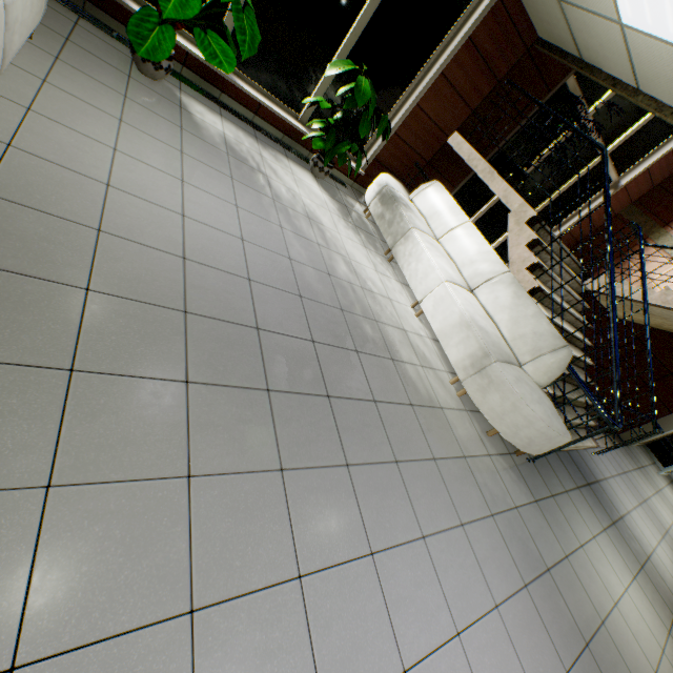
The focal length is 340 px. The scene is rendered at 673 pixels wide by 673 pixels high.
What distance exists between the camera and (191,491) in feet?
4.98

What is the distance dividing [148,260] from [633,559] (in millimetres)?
6230

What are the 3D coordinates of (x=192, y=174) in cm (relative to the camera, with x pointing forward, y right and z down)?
(308, -131, -149)

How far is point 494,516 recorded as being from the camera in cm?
287

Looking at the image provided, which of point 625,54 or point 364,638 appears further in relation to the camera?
point 625,54

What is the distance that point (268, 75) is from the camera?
468 cm

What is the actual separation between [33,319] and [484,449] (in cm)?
370

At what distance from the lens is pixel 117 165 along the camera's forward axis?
2.50 meters

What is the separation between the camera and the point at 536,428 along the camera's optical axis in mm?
3379

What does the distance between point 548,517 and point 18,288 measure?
4.61 m

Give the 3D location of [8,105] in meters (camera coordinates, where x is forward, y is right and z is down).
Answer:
(2.19, -2.13, -1.50)

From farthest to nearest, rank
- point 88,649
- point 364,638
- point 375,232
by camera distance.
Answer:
point 375,232 → point 364,638 → point 88,649

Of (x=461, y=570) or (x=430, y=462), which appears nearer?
(x=461, y=570)

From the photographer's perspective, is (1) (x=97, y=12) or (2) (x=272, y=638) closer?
(2) (x=272, y=638)

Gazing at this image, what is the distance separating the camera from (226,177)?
11.3 feet

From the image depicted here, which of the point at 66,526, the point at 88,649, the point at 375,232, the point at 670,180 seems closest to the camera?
the point at 88,649

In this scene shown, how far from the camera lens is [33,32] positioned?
257 cm

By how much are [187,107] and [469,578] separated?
5.21 m

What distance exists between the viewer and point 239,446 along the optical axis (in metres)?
1.79

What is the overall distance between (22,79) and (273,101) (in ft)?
10.7

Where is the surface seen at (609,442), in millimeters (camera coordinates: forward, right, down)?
(7031, 5702, 2208)

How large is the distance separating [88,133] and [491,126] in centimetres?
561

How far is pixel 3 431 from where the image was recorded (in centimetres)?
124
